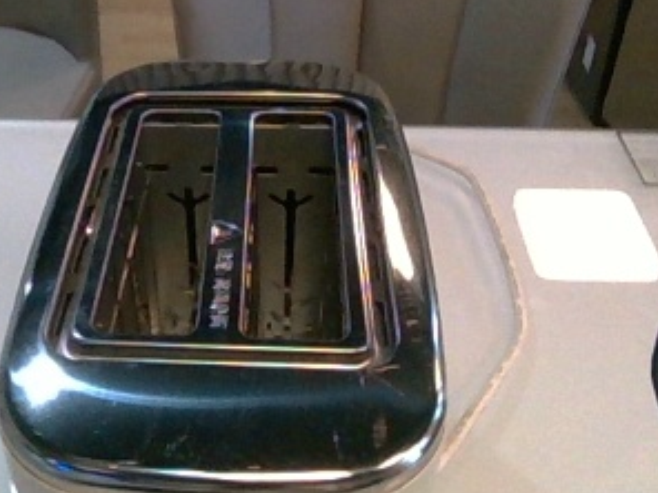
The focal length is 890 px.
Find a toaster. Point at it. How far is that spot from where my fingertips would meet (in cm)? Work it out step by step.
Where the fingertips would meet: pixel (285, 333), depth: about 10.0 cm
Toaster: pixel (223, 407), depth: about 28.3 cm
Forward = object depth - fingertip depth = 28.3 - 10.0 = 18.3 cm
Right of the fingertips: about -0.6 cm
Down from the fingertips: about 6.5 cm
Total distance = sqrt(forward^2 + right^2 + down^2) = sqrt(18.3^2 + (-0.6)^2 + 6.5^2) = 19.4 cm
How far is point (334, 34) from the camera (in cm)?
117.3
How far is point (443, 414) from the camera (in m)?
0.287
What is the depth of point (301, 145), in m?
0.432
